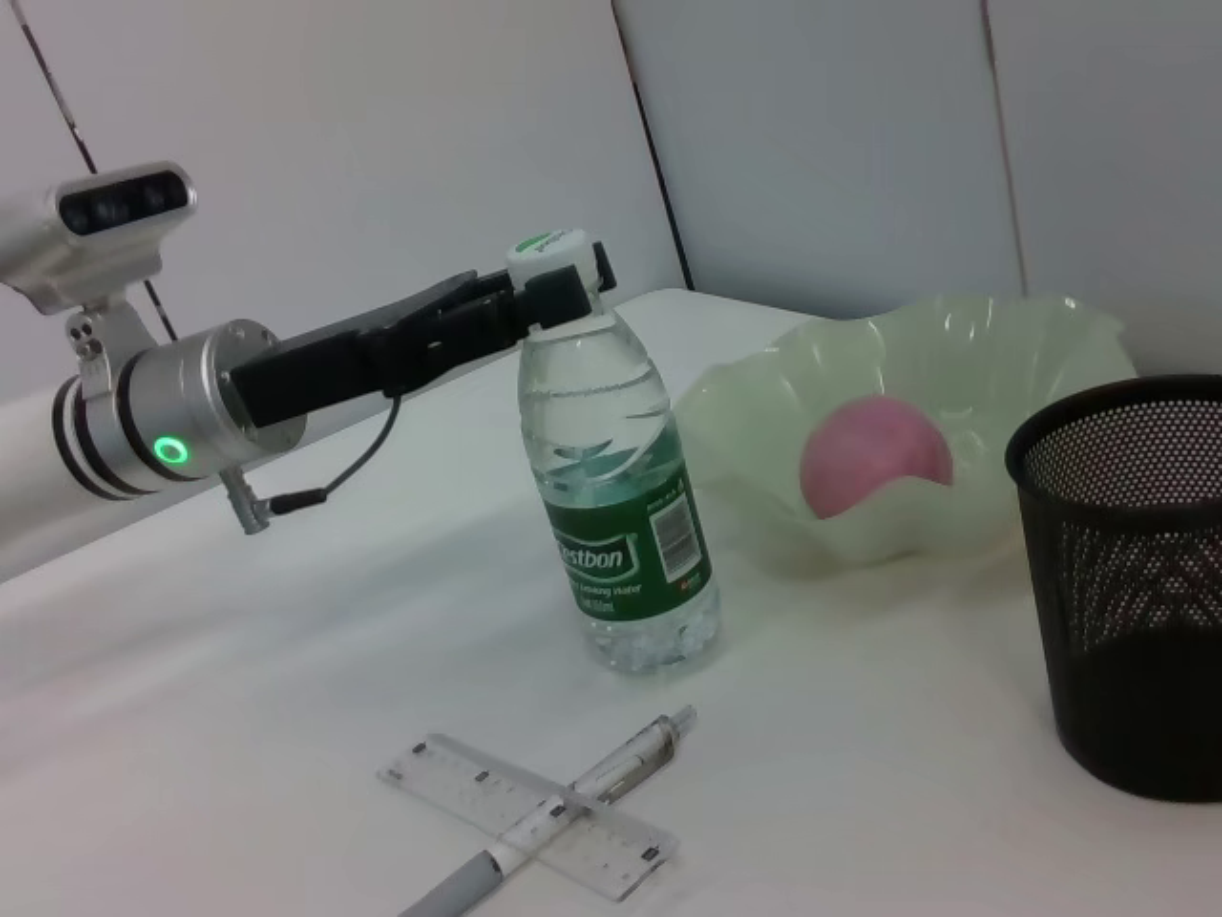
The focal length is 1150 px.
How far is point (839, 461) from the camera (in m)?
0.50
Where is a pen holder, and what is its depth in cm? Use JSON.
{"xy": [1127, 575], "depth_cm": 31.8}
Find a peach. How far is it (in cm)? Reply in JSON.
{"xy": [877, 461], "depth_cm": 49.2}
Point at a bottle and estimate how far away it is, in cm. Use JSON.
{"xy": [621, 497], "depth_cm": 43.6}
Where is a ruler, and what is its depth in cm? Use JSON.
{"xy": [461, 780], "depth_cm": 44.9}
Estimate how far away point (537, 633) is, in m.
0.53
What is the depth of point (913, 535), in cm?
48.1
